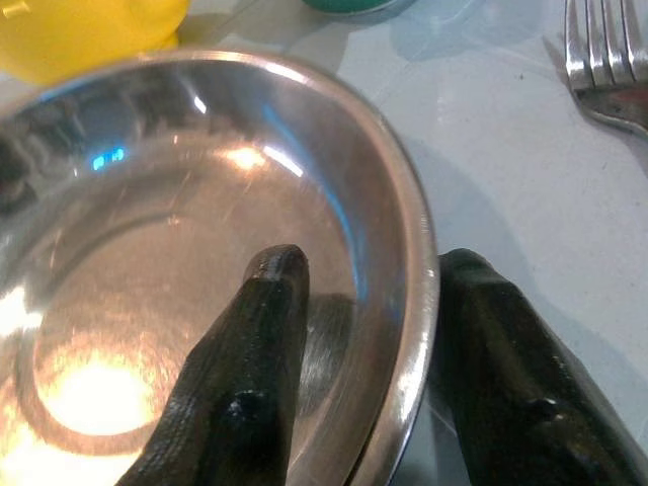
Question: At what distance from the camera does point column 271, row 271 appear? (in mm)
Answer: It's roughly 86 millimetres from the lens.

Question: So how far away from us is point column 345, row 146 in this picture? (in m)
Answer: That's 0.120 metres.

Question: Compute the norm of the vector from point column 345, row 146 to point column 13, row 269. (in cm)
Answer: Just about 12.5 centimetres.

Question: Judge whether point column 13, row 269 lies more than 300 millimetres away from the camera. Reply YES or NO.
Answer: NO

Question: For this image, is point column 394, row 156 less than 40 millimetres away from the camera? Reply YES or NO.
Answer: NO

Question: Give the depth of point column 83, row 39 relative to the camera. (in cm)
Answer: The depth is 15.6 centimetres.

